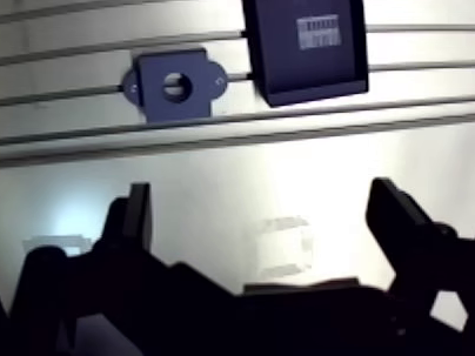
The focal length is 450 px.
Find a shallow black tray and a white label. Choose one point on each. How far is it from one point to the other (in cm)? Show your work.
Shallow black tray: at (300, 78), depth ≈ 51.3 cm
White label: at (322, 33), depth ≈ 49.5 cm
Gap across the image ≈ 5.7 cm
Depth gap = 51.3 − 49.5 = 1.8 cm
Total distance = √(gap across the image² + depth gap²) = √(5.7² + 1.8²) = 6.0 cm
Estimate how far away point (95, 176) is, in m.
0.543
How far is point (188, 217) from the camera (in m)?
0.568
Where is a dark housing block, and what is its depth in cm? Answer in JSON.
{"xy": [179, 88], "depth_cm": 51.9}
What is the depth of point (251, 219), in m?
0.572
